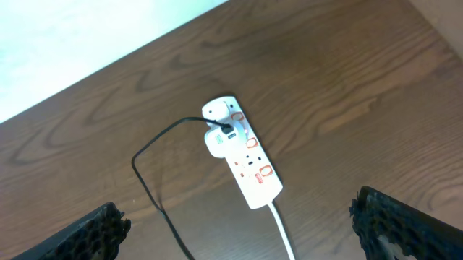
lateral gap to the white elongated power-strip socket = 0.8 cm right
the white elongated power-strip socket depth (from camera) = 38.7 cm
